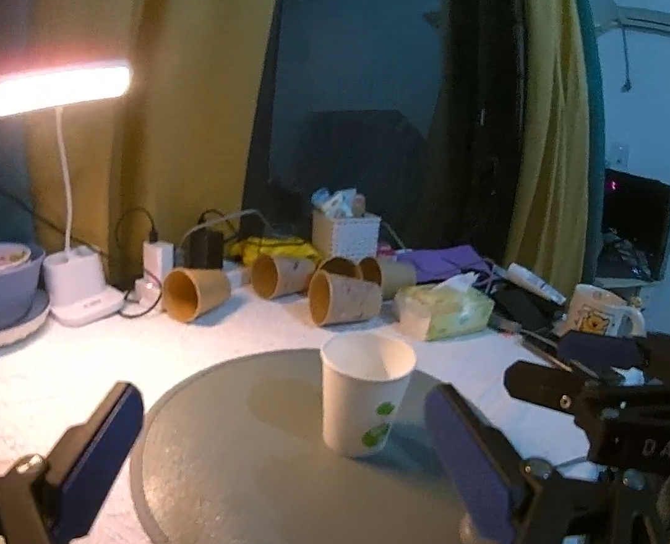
Which of these is closer to the viewer: the spot at pixel (x=73, y=443) or the spot at pixel (x=529, y=291)?
(a) the spot at pixel (x=73, y=443) (b) the spot at pixel (x=529, y=291)
a
Which of these is closer to the viewer: the spot at pixel (x=325, y=159) or the spot at pixel (x=180, y=289)?
(a) the spot at pixel (x=325, y=159) (b) the spot at pixel (x=180, y=289)
b
Which of these is closer to the viewer: the spot at pixel (x=469, y=504) or the spot at pixel (x=46, y=354)?
(a) the spot at pixel (x=469, y=504) (b) the spot at pixel (x=46, y=354)
a
Find the real distance, not the image one, between the spot at pixel (x=180, y=289) and the spot at pixel (x=529, y=291).
(a) 23 in (b) 32 in (c) 46 in
a
From where this photo was taken, how far away is the spot at pixel (x=446, y=33)?
(a) 42 in (b) 22 in
a
Next, the distance between the spot at pixel (x=325, y=159) and the spot at pixel (x=446, y=33).
(a) 29 in (b) 60 in
a
